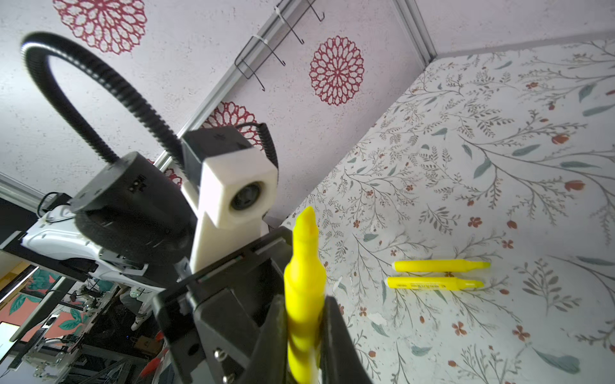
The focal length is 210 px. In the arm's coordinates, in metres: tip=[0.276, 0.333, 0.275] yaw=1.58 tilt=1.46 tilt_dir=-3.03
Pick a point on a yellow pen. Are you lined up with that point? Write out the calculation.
Yellow pen: at (304, 272)
Spot straight below the gripper: below the image
Error right in the image ≈ 0.020 m
Error up in the image ≈ -0.003 m
Image right, in the arm's axes = (cos(yaw), sin(yaw)) = (cos(1.58), sin(1.58)) = (-0.009, 1.000)
Image up, in the arm's axes = (-sin(yaw), cos(yaw)) = (-1.000, -0.009)
Move = error right × image right + error up × image up = 0.020 × (-0.009, 1.000) + (-0.003) × (-1.000, -0.009) = (0.003, 0.020) m
Target = tip + move = (0.276, 0.333) + (0.003, 0.020) = (0.279, 0.353) m
Length of the move = √(0.003² + 0.020²) = 0.02022 m
Lined up (within 0.02 m)? 0.02022 ≥ 0.02, so no
